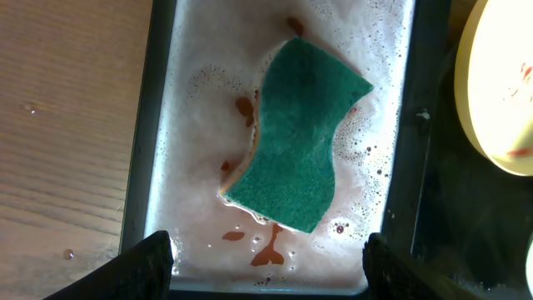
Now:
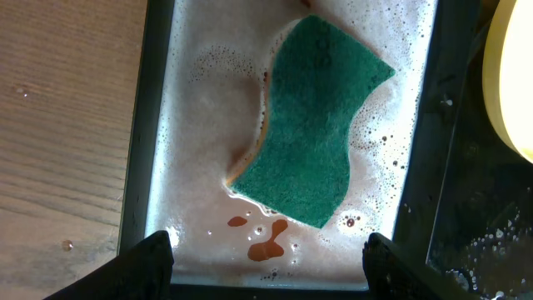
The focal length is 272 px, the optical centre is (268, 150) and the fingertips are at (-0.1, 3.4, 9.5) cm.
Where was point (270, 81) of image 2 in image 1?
[260, 97]
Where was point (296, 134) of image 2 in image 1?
[284, 146]
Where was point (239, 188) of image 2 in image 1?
[232, 196]
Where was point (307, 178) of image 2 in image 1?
[296, 186]
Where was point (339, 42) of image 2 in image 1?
[322, 61]
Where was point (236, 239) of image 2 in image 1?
[232, 247]
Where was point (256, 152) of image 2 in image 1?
[248, 163]
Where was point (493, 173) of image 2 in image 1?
[470, 180]
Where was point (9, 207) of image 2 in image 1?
[13, 217]
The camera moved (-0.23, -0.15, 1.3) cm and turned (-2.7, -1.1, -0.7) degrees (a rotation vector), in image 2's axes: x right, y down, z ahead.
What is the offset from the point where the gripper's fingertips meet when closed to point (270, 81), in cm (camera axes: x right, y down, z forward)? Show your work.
Same point in image 1: (260, 97)
Lens distortion: small
With the camera's turn undone = (260, 97) rotated by (2.7, 1.1, 0.7) degrees = (266, 84)
Parallax in x = 266 − 270 = -4 px, too small to triangulate
Depth by eye ≈ 16.5 cm
Right of the camera = (x − centre x) × depth / focal length = (270 − 268) × 16.5 / 272 = 0.1 cm
Down from the camera = (y − centre y) × depth / focal length = (81 − 150) × 16.5 / 272 = -4.2 cm
Offset = (right, down, depth) − fingertips = (0.1, -4.2, 16.5) − (-0.1, 3.4, 9.5) = (0.2, -7.6, 7.0) cm
Would closing now pinch that exact spot? no
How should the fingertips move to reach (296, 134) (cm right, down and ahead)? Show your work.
Same point in image 1: (284, 146)
Lens distortion: small
With the camera's turn undone = (284, 146) rotated by (2.7, 1.1, 0.7) degrees = (289, 133)
Parallax in x = 289 − 296 = -7 px, too small to triangulate
Depth by eye ≈ 16.4 cm
Right of the camera = (x − centre x) × depth / focal length = (296 − 268) × 16.4 / 272 = 1.7 cm
Down from the camera = (y − centre y) × depth / focal length = (134 − 150) × 16.4 / 272 = -1.0 cm
Offset = (right, down, depth) − fingertips = (1.7, -1.0, 16.4) − (-0.1, 3.4, 9.5) = (1.8, -4.4, 6.9) cm
Would closing now pinch that exact spot? no
